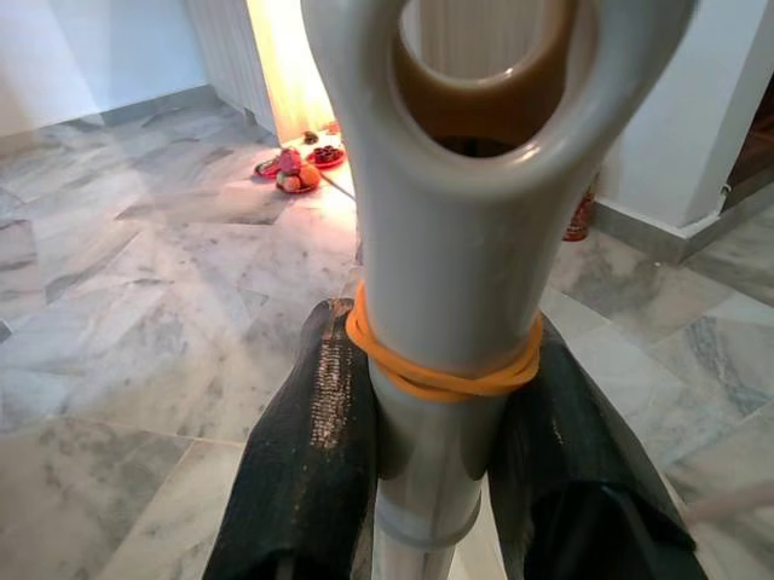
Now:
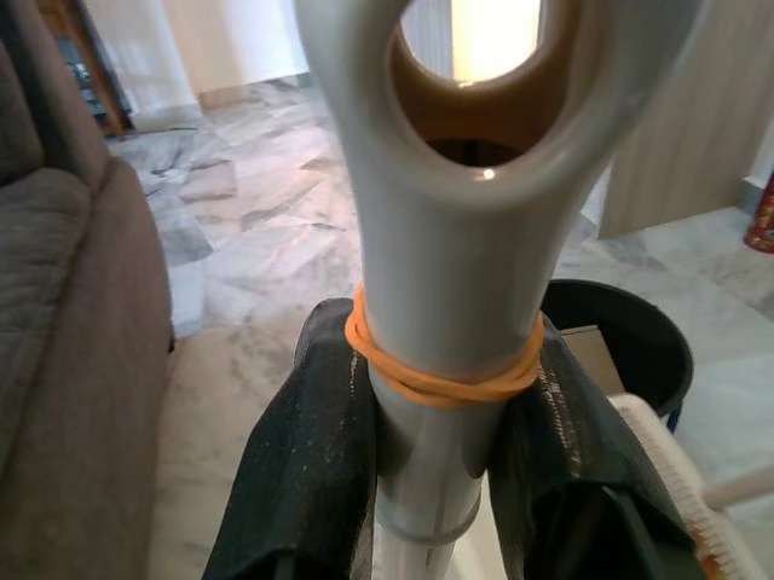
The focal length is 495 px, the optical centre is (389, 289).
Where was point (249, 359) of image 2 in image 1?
[69, 459]
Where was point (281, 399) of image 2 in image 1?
on the gripper
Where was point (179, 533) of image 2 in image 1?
out of view
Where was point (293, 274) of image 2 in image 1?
[116, 344]
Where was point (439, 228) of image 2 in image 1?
moved
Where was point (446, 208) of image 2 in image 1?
moved
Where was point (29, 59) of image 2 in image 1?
out of view
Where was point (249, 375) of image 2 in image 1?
[70, 478]
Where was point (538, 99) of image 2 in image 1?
on the gripper
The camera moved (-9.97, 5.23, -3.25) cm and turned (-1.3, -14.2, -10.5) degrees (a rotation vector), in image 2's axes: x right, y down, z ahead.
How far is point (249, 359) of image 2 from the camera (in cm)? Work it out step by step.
Match in image 1: (69, 459)
Lens distortion: small
Corrected for the turn = (69, 459) rotated by (1.3, 14.2, 10.5) degrees = (202, 384)
Parallax in x = 202 − 249 = -47 px
Pixels from centre = 202 − 389 = -187 px
Depth = (focal length × move right − pixels from centre × move ahead) / parallax = (495 × (-9.97) − (-187) × (-3.25)) / (-47) = (-4935.15 − 607.75) / (-47) = -5542.9 / (-47) = 117.9 cm
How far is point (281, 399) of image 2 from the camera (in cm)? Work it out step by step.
Match in image 1: it moves with the camera, so can't triangulate
Estimated depth ≈ 7.2 cm
